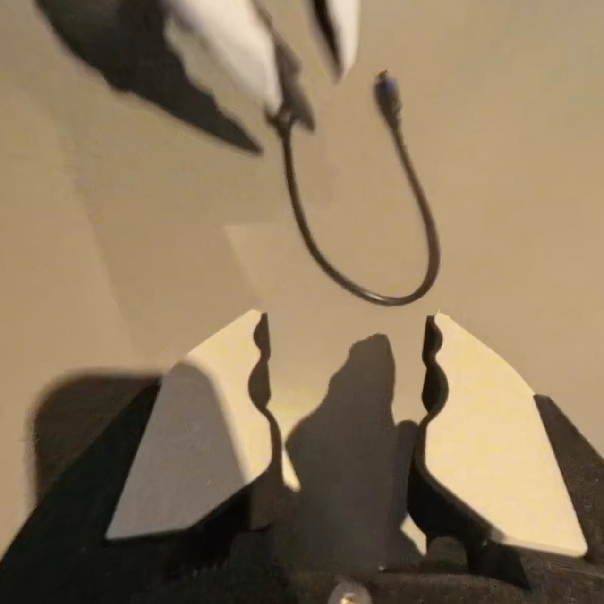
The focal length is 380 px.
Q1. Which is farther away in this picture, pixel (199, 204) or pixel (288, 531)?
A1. pixel (199, 204)

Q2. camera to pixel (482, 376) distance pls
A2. Roughly 3.4 inches.

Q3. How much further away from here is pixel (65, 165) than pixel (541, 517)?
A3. by 4.8 inches

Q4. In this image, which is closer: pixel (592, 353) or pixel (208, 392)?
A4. Should be pixel (208, 392).

